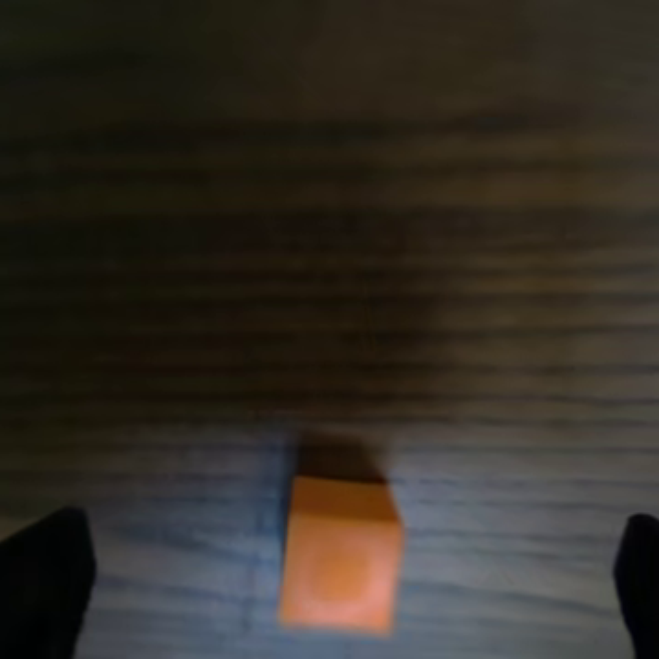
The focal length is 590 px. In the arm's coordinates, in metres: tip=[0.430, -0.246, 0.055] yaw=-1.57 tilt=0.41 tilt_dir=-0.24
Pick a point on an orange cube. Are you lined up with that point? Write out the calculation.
Orange cube: at (346, 537)
Going straight down, the gripper lands at: (330, 452)
Offset right in the image ≈ 0.003 m
Offset up in the image ≈ -0.012 m
Image right, in the arm's axes = (cos(yaw), sin(yaw)) = (cos(-1.57), sin(-1.57)) = (0.001, -1.000)
Image up, in the arm's axes = (-sin(yaw), cos(yaw)) = (1.000, 0.001)
Move = offset right · image right + offset up · image up = 0.003 · (0.001, -1.000) + (-0.012) · (1.000, 0.001) = (-0.012, -0.003) m
Target = tip + move = (0.430, -0.246) + (-0.012, -0.003) = (0.418, -0.249) m
Distance to move = √((-0.012)² + (-0.003)²) = 0.012 m
Lined up (within 0.02 m)? 0.012 < 0.02, so yes
